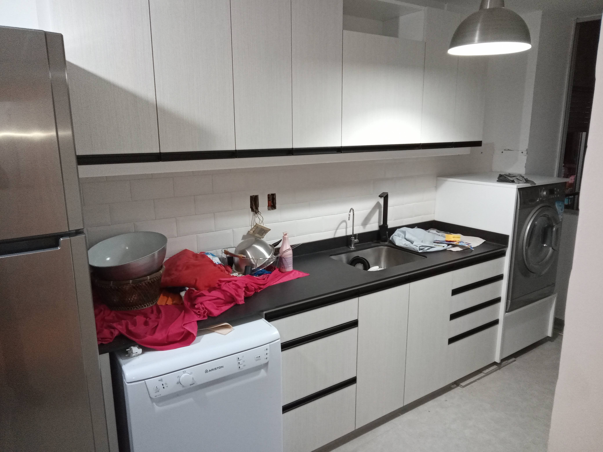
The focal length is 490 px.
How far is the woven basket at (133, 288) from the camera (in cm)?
211.9
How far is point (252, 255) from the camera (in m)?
2.454
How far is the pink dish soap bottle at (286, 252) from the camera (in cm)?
258.6
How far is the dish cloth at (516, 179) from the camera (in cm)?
323.1
